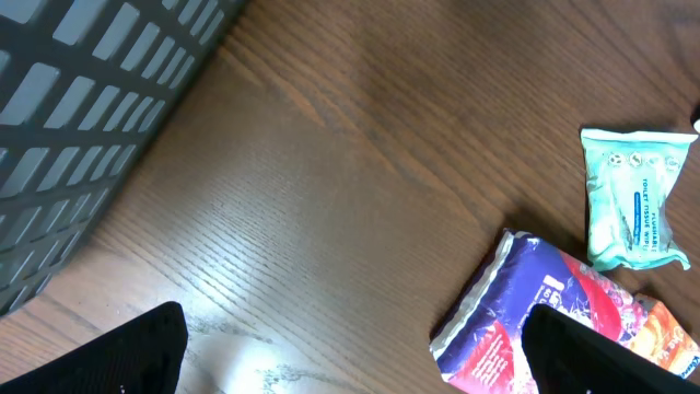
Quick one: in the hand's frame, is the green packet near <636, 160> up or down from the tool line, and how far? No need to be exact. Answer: It's 3 centimetres down.
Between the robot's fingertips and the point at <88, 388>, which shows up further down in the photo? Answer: The point at <88, 388> is further down in the photo.
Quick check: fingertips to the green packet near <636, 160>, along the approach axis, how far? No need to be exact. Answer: About 21 centimetres, forward only.
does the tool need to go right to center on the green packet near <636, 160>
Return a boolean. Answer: True
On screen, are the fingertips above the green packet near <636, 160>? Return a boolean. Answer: False.
